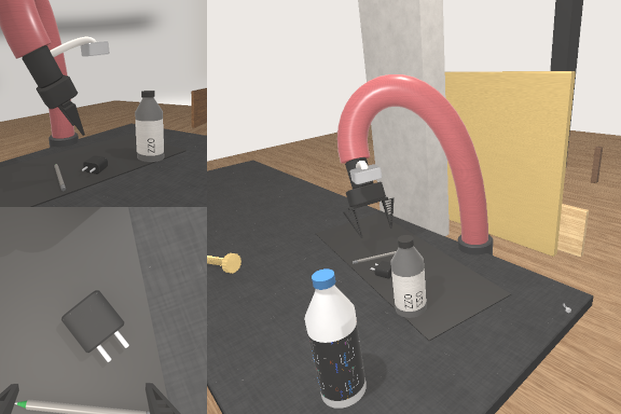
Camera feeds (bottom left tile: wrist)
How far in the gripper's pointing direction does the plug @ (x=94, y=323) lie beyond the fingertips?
75 mm
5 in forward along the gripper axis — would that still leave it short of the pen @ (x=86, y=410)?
No
